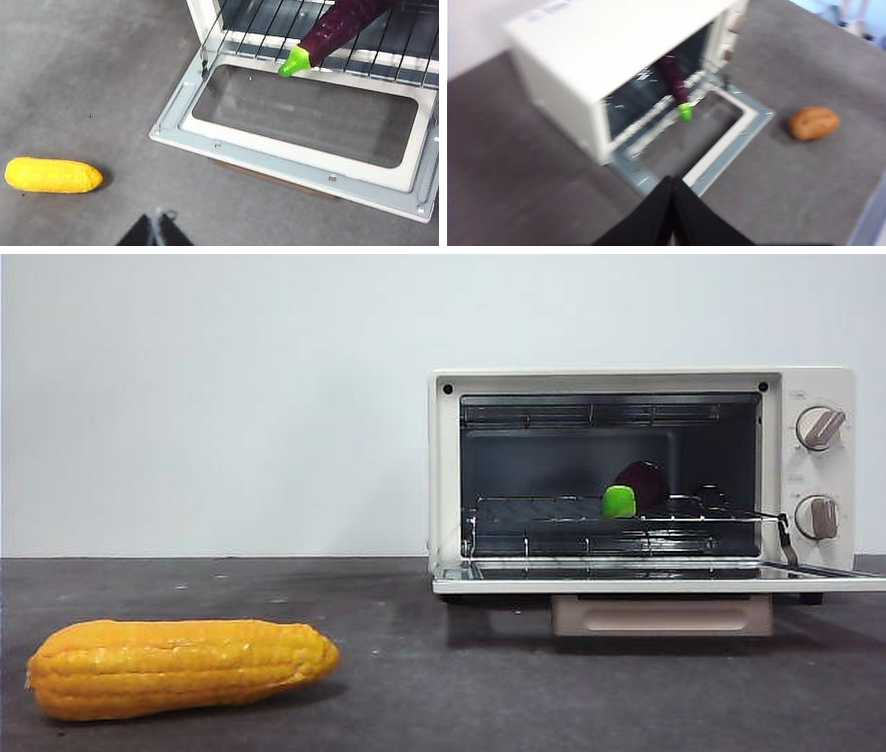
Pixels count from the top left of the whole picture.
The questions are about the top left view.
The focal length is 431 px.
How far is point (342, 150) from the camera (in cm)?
47.4
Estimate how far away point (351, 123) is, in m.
0.49
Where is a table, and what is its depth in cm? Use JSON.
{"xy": [14, 57], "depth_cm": 71.8}
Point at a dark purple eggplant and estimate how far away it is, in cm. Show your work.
Pixel: (354, 12)
Endpoints: (334, 5), (359, 33)
Apparent size = √((359 - 334)² + (33 - 5)²) = 38 px
True size ≈ 3.8 cm
Distance from the camera = focal length × true size / apparent size = 431 × 3.8 / 38 = 43.1 cm
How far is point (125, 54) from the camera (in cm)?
64.5
